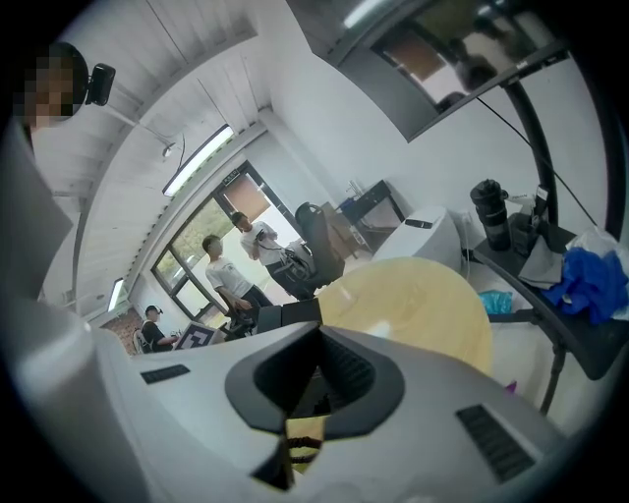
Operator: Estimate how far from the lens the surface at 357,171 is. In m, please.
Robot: 1.312 meters
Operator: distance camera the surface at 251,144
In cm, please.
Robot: 199.4 centimeters
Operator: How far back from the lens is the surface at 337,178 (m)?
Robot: 1.752 meters
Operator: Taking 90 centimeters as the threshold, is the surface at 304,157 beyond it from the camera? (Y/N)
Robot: Y
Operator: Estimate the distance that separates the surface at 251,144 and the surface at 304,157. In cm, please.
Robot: 102.8 centimeters
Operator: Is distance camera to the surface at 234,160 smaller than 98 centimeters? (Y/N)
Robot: N
